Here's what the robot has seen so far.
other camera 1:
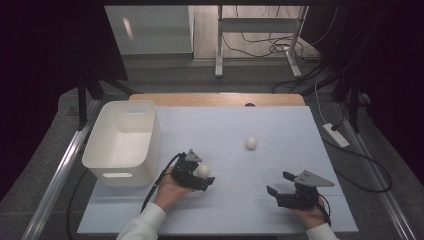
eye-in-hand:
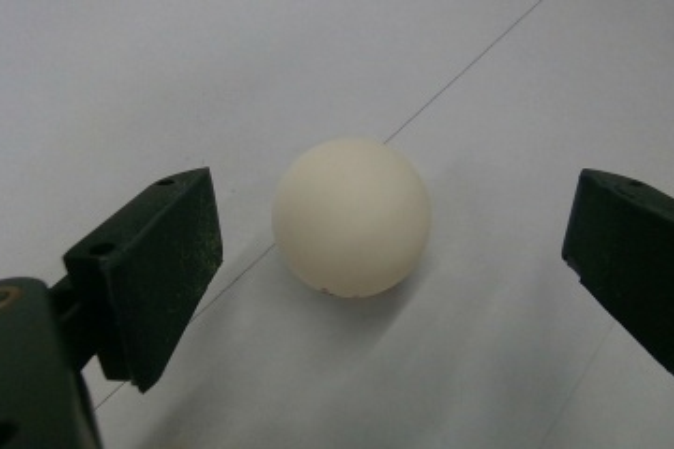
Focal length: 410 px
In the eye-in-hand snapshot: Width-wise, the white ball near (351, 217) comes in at 3.7 cm.
